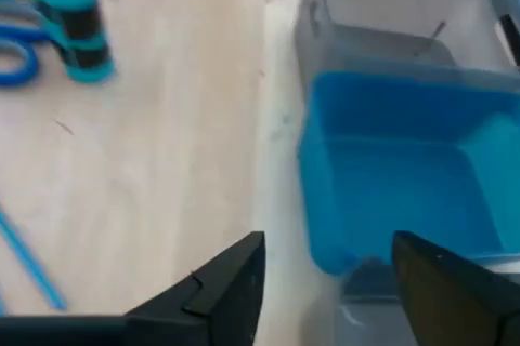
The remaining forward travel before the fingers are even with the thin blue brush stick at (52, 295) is 6cm.
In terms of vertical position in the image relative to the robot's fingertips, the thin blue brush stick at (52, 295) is further down.
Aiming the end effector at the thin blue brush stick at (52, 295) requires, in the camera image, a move down.
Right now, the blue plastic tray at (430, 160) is 23cm from the gripper tips.
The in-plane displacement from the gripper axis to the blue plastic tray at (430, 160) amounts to 11cm to the right and 3cm down.
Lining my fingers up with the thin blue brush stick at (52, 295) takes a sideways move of 14cm to the left.
